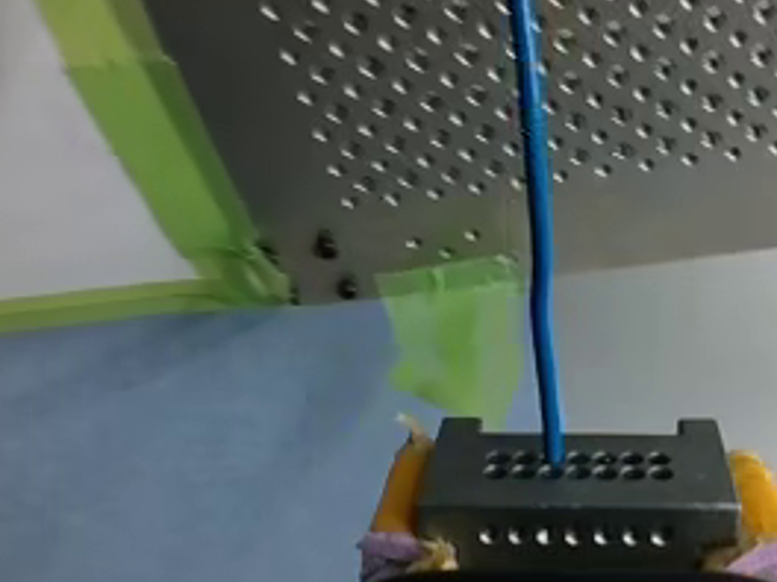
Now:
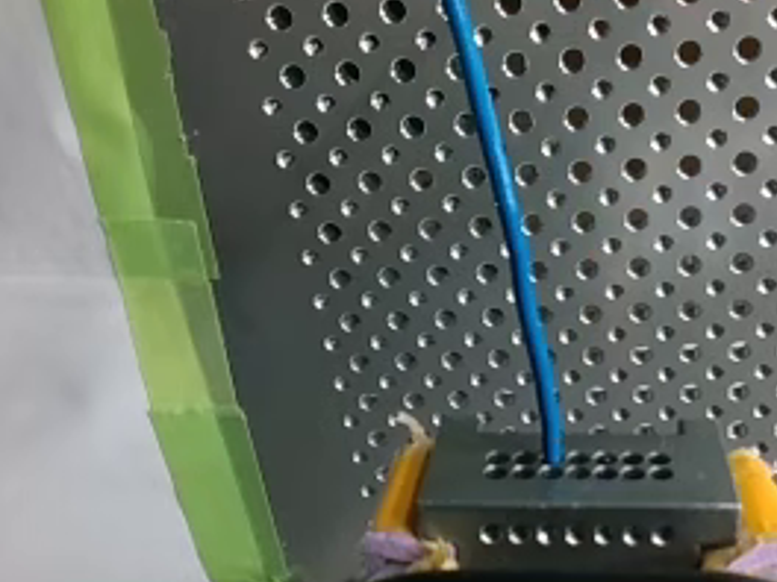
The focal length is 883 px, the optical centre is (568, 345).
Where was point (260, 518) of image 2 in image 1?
[212, 178]
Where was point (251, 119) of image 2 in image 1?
out of view
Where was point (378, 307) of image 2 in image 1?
out of view
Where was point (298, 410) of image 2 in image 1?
[228, 51]
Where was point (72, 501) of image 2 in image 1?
[8, 181]
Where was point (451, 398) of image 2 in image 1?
[391, 20]
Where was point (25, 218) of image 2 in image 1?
out of view
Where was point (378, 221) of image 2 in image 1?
out of view
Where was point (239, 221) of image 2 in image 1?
out of view
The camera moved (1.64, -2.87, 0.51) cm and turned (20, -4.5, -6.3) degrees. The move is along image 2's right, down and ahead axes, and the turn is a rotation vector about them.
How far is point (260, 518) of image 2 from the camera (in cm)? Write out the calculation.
Match in image 1: (212, 178)
Lens distortion: small
Without the rotation = (212, 178) rotated by (-20, 4.5, 6.3) degrees = (297, 456)
Shift in y = 456 − 518 = -62 px
Pixels from centre = 456 − 345 = 111 px
Depth = (focal length × move down − pixels from centre × move ahead) / shift = (883 × (-2.87) − 111 × 0.51) / (-62) = (-2534.21 − 56.61) / (-62) = -2590.82 / (-62) = 41.8 cm
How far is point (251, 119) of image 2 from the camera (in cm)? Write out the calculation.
Match in image 1: out of view, so can't triangulate
Depth by eye ≈ 32.7 cm
